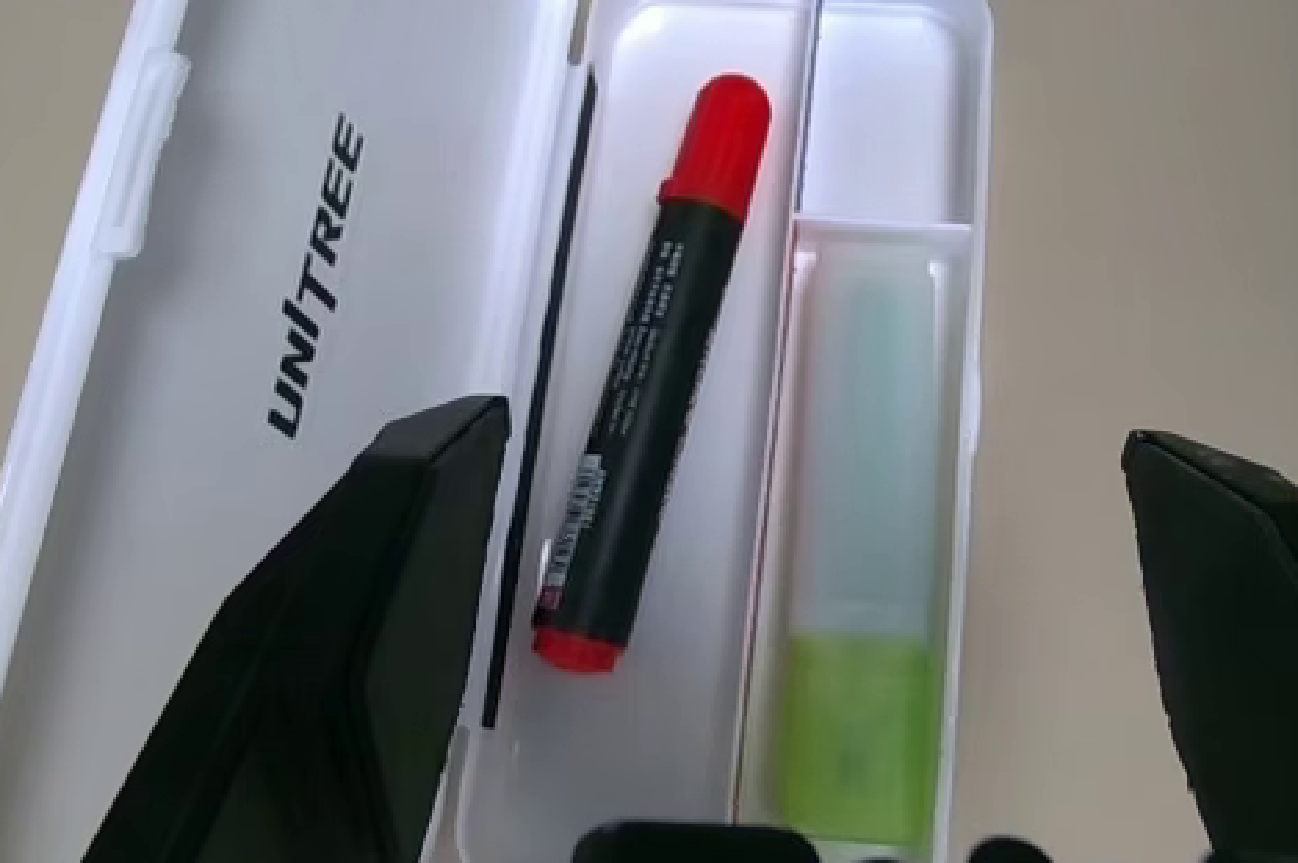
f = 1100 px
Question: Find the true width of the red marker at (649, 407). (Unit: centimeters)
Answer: 1.6 centimetres

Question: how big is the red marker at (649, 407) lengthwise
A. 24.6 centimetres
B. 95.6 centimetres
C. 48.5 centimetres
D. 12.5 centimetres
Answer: D

